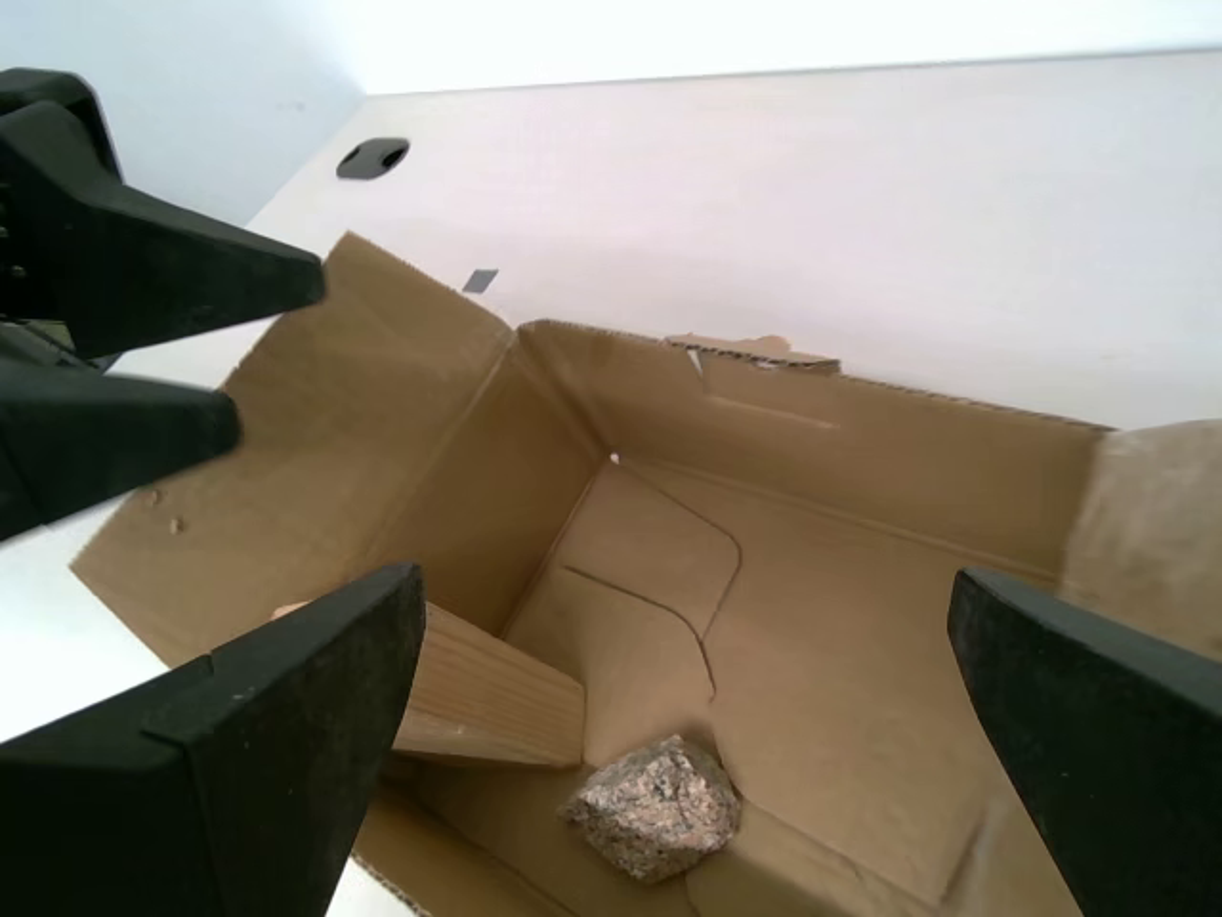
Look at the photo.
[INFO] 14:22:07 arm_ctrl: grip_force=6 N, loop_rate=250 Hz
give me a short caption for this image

Dark gripper fingers around an open cardboard box holding a rock and a piece of wood.

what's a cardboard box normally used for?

storing or shipping things

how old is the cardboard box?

can't tell from a photo

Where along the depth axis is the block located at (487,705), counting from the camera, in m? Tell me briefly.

0.258 meters.

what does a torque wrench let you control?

how tightly a fastener is turned

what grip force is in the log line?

6 N

